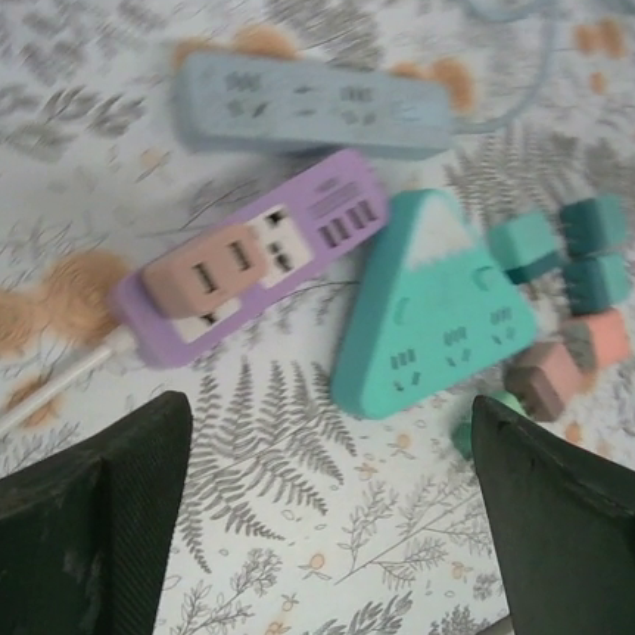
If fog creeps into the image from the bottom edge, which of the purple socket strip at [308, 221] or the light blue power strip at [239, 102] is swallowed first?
the purple socket strip
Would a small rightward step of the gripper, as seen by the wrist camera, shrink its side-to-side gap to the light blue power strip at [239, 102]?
no
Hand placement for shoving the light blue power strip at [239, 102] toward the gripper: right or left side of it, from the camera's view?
left
